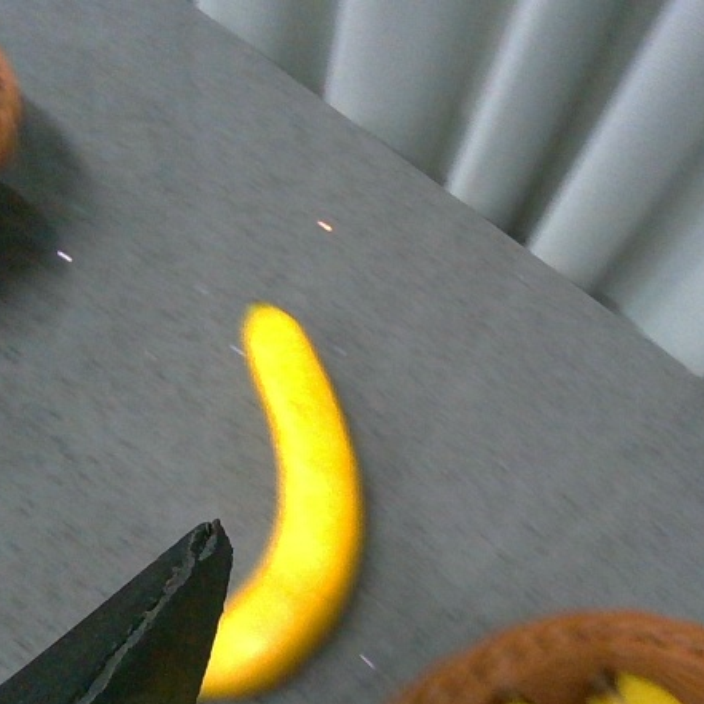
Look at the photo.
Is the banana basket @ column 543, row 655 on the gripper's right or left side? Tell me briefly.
From what I can see, right.
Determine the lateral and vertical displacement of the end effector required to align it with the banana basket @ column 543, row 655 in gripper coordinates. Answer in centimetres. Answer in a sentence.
It's 3.7 cm right and 12.4 cm down in the gripper's frame.
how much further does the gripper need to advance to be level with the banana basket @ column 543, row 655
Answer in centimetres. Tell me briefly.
About 7.2 cm.
